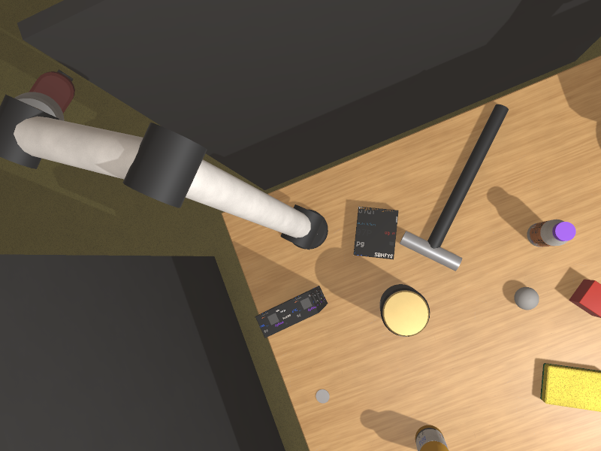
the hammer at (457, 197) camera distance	35.0 inches
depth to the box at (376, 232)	35.5 inches
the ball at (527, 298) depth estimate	33.4 inches
